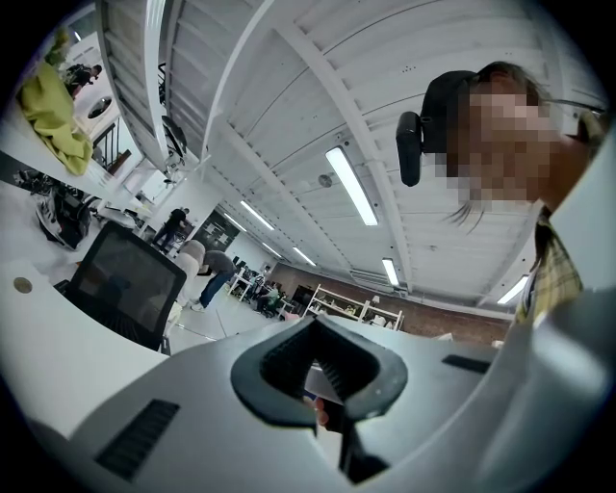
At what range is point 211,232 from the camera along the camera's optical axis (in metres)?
4.228

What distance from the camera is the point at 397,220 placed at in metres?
2.007

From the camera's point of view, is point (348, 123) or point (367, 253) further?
point (367, 253)

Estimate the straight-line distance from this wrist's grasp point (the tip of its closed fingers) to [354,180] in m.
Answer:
1.714

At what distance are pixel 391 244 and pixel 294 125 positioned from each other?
2.686 m

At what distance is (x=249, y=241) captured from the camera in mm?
4787

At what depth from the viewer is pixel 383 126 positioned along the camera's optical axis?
1.172 m

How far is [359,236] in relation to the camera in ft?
10.245

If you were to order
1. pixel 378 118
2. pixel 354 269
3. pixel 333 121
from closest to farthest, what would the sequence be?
pixel 378 118
pixel 333 121
pixel 354 269

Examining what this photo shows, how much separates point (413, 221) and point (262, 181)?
10.144 feet

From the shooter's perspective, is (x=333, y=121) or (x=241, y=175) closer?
(x=333, y=121)

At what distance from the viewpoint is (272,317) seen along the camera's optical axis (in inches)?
196.83

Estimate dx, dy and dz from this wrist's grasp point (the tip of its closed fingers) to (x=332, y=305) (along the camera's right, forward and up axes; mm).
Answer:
(712, 4486, -1950)

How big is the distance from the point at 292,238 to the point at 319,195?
2512 mm

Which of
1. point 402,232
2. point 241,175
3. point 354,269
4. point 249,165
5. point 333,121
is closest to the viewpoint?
point 333,121

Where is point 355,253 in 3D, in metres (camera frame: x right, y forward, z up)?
(1.216, 3.851, -0.227)

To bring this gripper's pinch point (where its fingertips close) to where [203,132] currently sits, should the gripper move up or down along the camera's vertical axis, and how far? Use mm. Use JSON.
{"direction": "up", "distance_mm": 1040}

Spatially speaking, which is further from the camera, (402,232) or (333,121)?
(402,232)

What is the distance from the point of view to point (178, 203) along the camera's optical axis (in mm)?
3578

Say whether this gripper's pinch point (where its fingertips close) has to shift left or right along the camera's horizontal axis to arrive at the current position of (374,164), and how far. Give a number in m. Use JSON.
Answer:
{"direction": "right", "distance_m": 0.704}

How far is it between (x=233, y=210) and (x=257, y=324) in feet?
11.776

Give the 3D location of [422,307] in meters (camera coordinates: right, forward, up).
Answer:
(3.098, 3.305, -1.739)

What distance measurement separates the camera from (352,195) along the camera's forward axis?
174.9 cm

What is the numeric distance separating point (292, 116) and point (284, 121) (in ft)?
0.524

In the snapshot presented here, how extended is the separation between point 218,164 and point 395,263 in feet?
17.141

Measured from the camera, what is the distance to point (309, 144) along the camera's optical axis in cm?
180.7

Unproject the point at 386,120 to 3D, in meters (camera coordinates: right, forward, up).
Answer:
(0.763, 1.106, 1.260)
